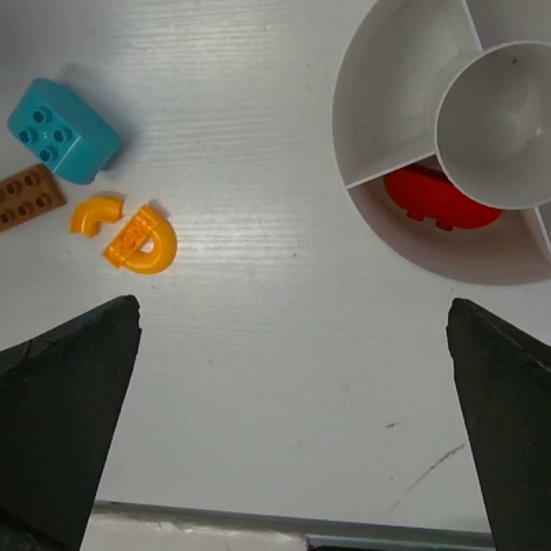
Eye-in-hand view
Operator: If the image were rotated a full 360 degrees, which side would the red lego located at (x=444, y=201) be on, left or right?
[A] right
[B] left
Robot: A
Operator: If this photo were printed on thin paper and viewed from the front, which side would the white divided bowl located at (x=389, y=81) be on, right or left?
[A] left
[B] right
Robot: B
